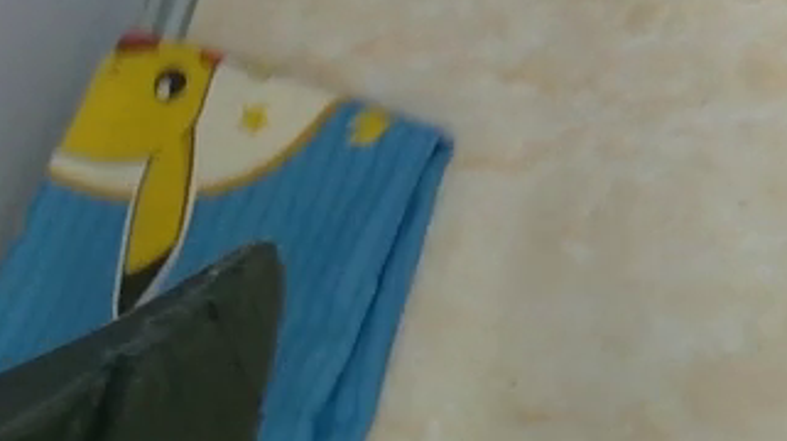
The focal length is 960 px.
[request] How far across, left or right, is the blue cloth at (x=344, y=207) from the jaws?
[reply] 100 millimeters left
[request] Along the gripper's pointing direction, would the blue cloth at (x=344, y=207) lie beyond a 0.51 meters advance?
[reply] Nope
